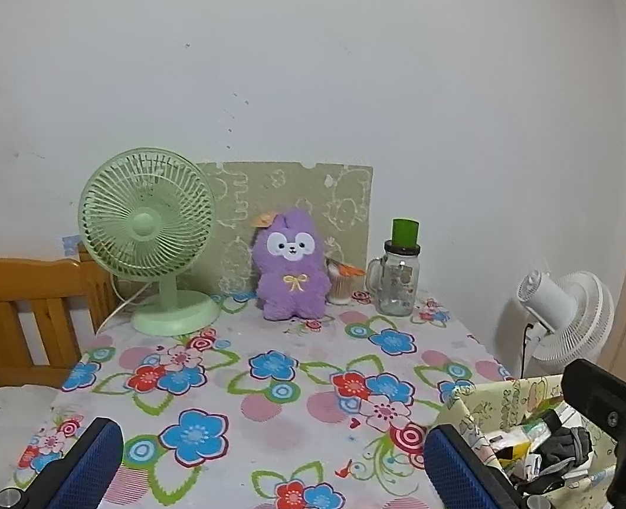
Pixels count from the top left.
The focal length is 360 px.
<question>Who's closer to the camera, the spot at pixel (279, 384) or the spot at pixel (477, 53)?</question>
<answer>The spot at pixel (279, 384).</answer>
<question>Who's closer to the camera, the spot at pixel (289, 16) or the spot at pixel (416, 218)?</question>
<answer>The spot at pixel (289, 16).</answer>
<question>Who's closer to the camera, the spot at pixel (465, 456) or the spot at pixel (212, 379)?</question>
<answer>The spot at pixel (465, 456).</answer>
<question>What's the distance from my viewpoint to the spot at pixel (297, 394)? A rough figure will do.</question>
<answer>Roughly 464 millimetres from the viewpoint.</answer>
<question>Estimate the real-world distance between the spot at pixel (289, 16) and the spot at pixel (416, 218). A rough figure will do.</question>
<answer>Around 532 millimetres, point to point.</answer>
